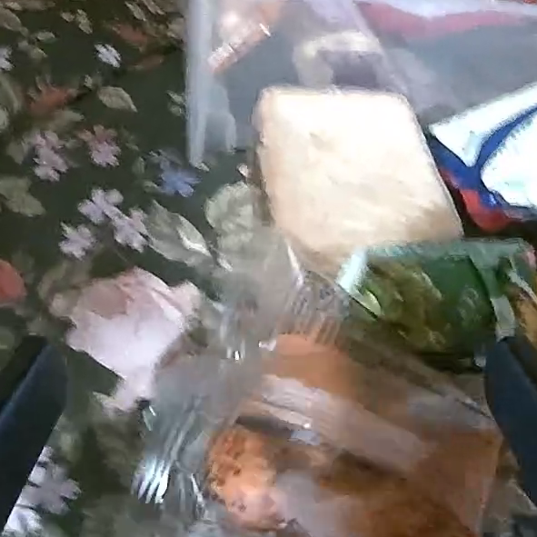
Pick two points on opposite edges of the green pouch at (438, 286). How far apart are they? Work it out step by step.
Physical size ≈ 2.7 cm
Edge pixels: (433, 243), (448, 360)
Size in pixels = sqrt((448 - 433)^2 + (360 - 243)^2) = 118 px
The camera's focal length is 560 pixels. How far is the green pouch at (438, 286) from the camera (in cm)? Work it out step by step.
Depth = focal length * physical size / size in pixels = 560 * 2.7 / 118 = 12.8 cm
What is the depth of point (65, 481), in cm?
11.4
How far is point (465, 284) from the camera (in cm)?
12.2
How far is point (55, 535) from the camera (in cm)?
10.3
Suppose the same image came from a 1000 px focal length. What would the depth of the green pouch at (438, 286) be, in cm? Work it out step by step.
Depth = focal length * physical size / size in pixels = 1000 * 2.7 / 118 = 22.9 cm
